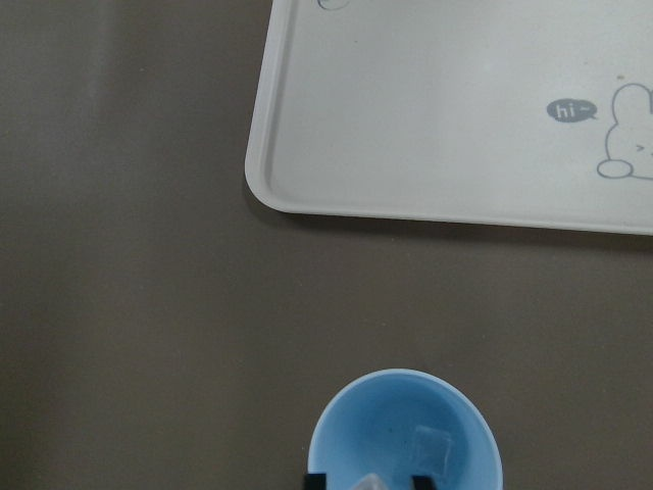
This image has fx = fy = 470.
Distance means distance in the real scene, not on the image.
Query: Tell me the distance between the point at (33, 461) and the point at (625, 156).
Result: 415 mm
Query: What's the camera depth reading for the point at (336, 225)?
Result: 302 mm
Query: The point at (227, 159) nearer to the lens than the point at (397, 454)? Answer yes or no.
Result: no
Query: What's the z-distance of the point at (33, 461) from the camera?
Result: 304 mm
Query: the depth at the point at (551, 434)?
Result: 251 mm
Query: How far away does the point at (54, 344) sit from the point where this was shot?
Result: 321 mm
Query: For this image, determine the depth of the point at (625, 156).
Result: 277 mm
